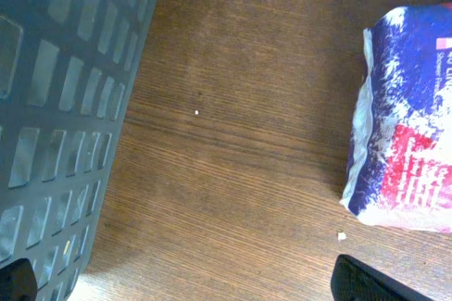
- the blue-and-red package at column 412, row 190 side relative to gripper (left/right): right
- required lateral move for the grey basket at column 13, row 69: left
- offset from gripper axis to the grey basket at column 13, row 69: left 6 cm, up 6 cm
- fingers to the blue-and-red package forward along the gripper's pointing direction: 8 cm
